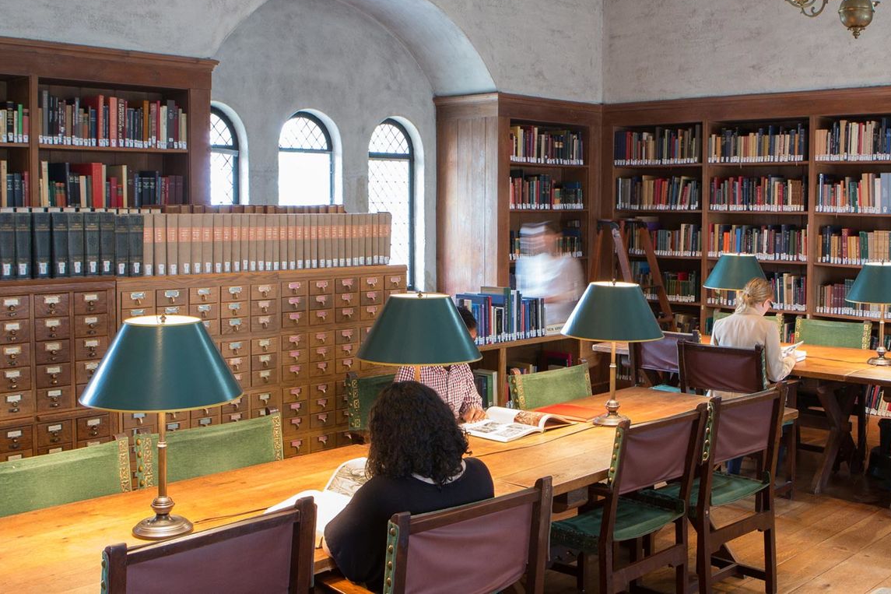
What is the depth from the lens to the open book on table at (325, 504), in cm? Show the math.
Opposite edges: (367, 460), (315, 538)
Real size across the view ≈ 29.3 cm
Apparent size = sqrt((367 - 315)^2 + (538 - 460)^2) = 94 px
Focal length ≈ 1080 px
Depth = focal length * real size / apparent size = 1080 * 29.3 / 94 = 336.6 cm
